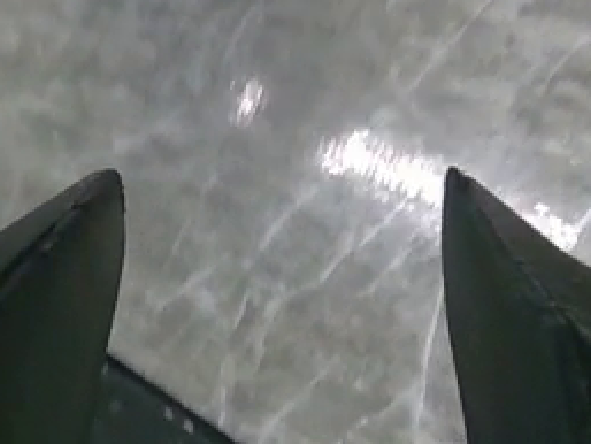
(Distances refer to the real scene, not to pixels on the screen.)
How much distance lies between point x=95, y=249 and point x=215, y=396, point to point? Reply in plain English.
My estimate is 28.1 centimetres.
I'd like the distance from the camera to point x=178, y=31. Reply in plain English.
It's roughly 39.2 centimetres from the lens.
Distance from camera to point x=215, y=396 minus distance to point x=95, y=249: what is it? Reply in plain English.
Close to 27.2 centimetres.
Check whether the distance from the camera to point x=318, y=189 is below 20 centimetres. (yes/no)
no
camera to point x=477, y=378 longer than camera to point x=375, y=162? (yes/no)
no
In this picture, how far from the camera is point x=539, y=102? Reply in plain English.
Looks like 31.6 centimetres.
What is the true 3D distance from point x=178, y=31 to point x=318, y=189? Reply in plain English.
I get 9.7 centimetres.
